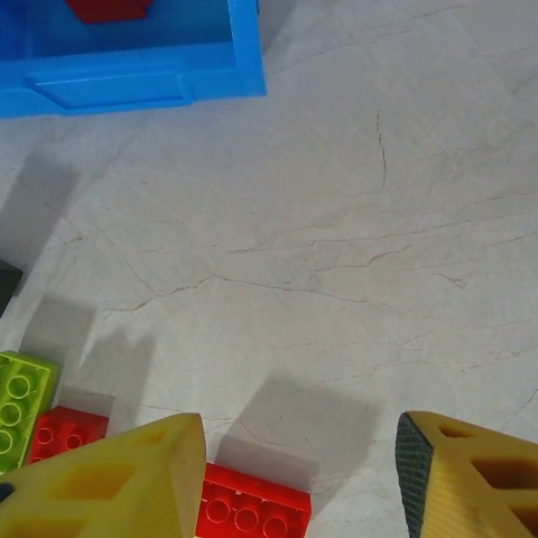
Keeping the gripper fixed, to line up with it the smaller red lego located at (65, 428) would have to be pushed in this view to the right.
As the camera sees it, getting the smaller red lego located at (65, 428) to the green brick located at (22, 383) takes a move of 3.1 centimetres left, 2.1 centimetres up and 1.2 centimetres forward.
